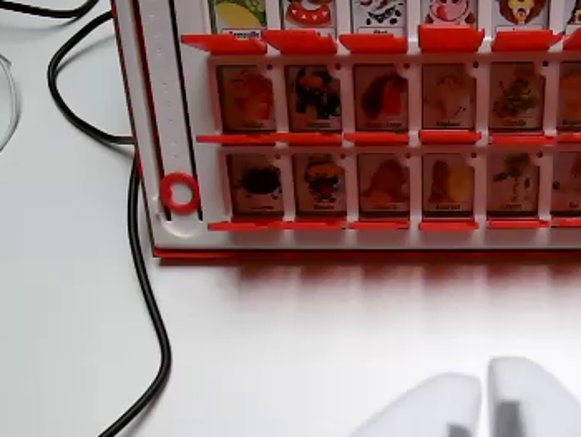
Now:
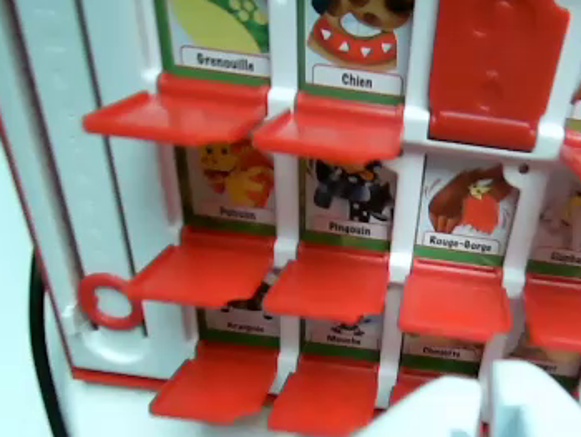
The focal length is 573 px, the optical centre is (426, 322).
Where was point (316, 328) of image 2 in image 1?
[305, 200]
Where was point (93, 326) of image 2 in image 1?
[168, 216]
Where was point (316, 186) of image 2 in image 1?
[296, 100]
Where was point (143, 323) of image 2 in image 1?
[199, 206]
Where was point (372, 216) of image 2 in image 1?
[330, 114]
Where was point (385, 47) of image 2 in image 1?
[324, 13]
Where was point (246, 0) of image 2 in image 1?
[253, 0]
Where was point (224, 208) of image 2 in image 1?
[245, 122]
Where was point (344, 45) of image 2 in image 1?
[303, 16]
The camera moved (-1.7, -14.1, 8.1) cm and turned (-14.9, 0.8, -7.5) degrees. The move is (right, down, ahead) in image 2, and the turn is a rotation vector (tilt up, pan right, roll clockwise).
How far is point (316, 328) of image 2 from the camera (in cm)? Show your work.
Same point in image 1: (305, 200)
Lens distortion: small
Without the rotation = (305, 200) rotated by (14.9, -0.8, 7.5) degrees = (313, 13)
Parallax in y = 13 − 328 = -315 px
Pixels from centre = 13 − 322 = -309 px
Depth = (focal length × move down − pixels from centre × move ahead) ÷ parallax = (573 × (-14.1) − (-309) × 8.1) ÷ (-315) = (-8079.3 − (-2502.9)) ÷ (-315) = -5576.4 ÷ (-315) = 17.7 cm
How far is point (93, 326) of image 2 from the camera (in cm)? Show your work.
Same point in image 1: (168, 216)
Lens distortion: small
Without the rotation = (168, 216) rotated by (14.9, -0.8, 7.5) degrees = (161, 11)
Parallax in y = 11 − 326 = -315 px
Pixels from centre = 11 − 322 = -311 px
Depth = (focal length × move down − pixels from centre × move ahead) ÷ parallax = (573 × (-14.1) − (-311) × 8.1) ÷ (-315) = (-8079.3 − (-2519.1)) ÷ (-315) = -5560.2 ÷ (-315) = 17.7 cm
